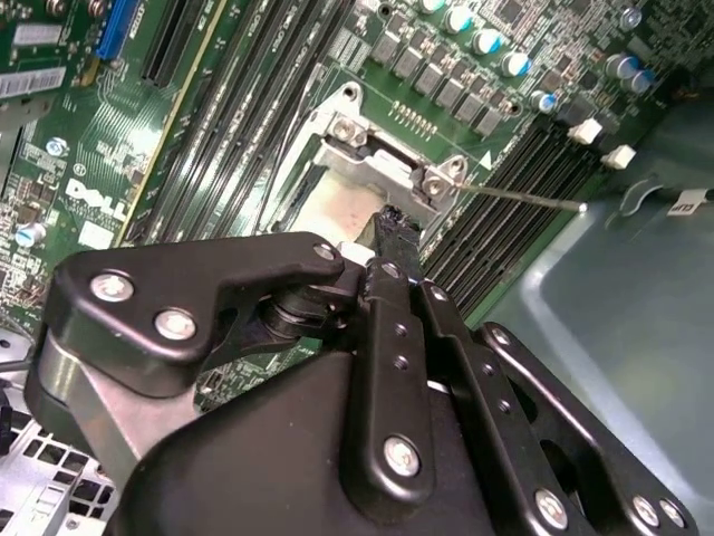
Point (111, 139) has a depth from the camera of 183 mm.
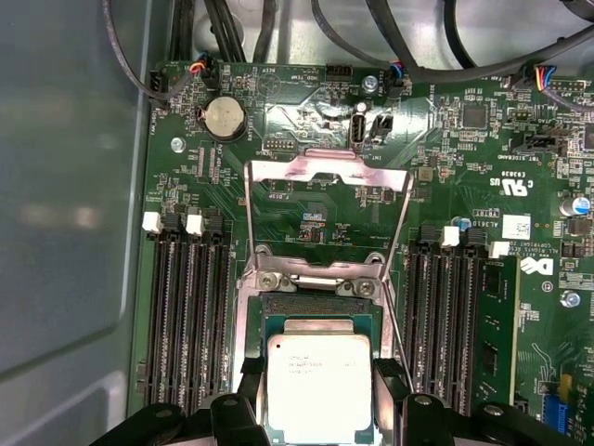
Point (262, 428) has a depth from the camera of 92 mm.
